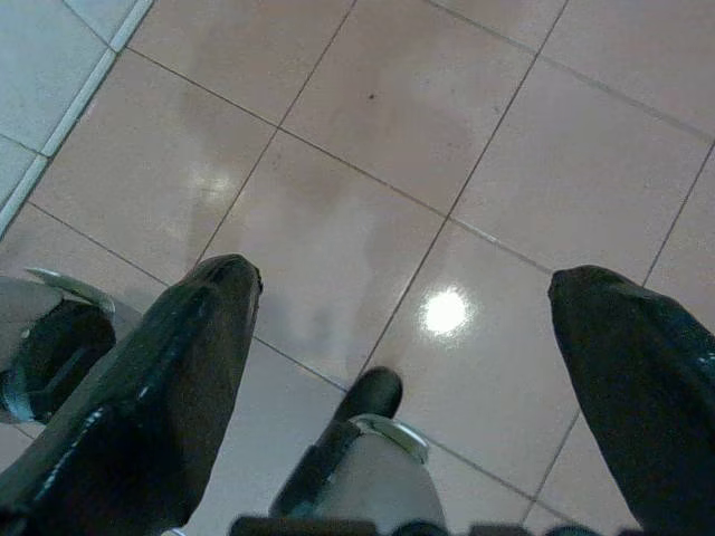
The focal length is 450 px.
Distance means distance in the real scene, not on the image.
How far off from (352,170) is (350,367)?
287mm

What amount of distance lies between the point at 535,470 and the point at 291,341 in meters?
0.382

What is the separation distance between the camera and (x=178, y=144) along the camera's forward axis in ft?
2.224

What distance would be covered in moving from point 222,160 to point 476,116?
0.384 meters

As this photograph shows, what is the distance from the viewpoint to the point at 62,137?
28.00 inches

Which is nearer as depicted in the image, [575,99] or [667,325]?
[667,325]

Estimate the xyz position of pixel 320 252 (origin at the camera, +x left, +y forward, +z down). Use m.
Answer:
(0.053, 0.661, -0.016)

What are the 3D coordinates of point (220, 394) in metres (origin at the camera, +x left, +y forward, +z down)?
(0.024, 0.080, 0.023)

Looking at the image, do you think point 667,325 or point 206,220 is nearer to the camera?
point 667,325

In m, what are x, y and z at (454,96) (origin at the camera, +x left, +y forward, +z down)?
(-0.146, 0.681, -0.252)

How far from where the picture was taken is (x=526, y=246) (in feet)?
2.153

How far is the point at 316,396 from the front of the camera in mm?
633

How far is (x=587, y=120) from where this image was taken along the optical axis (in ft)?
2.225

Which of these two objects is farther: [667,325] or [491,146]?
[491,146]

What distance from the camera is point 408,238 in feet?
2.145

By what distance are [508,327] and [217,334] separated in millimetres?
624

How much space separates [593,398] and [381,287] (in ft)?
1.843

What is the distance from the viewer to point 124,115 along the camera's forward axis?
678 mm

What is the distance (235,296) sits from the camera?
0.282 feet

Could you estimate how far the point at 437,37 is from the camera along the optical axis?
68.8 cm

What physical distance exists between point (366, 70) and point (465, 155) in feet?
0.645
